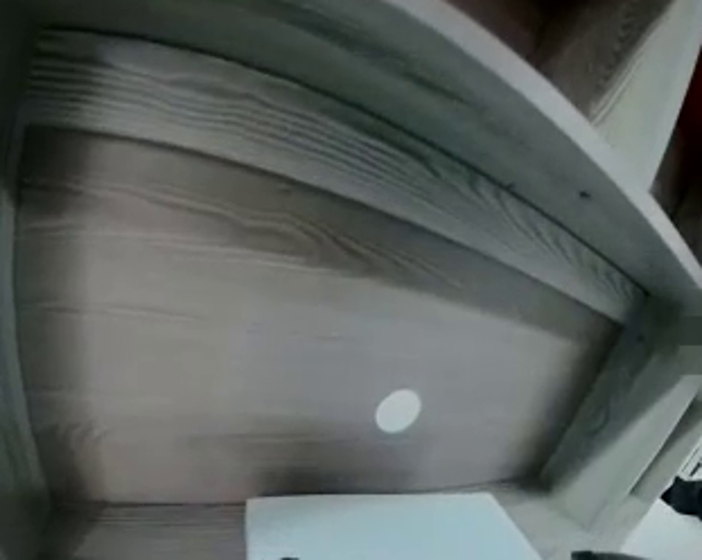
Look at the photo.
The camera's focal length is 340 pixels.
Please tell me the depth of point (384, 549) as seen from the camera. Answer in centimeters. Roughly is fine.
Answer: 19 cm.
Distance of point (287, 290) from the lens? Answer in centimeters. Roughly is fine.
Answer: 25 cm.
What's the depth to the white round cap at (398, 414)? Answer in centimeters. Roughly is fine.
Answer: 31 cm.
Work out how much farther point (515, 443) lies from the camera than point (527, 98) does. Answer in centimeters. Roughly is fine.
Answer: 26 cm.
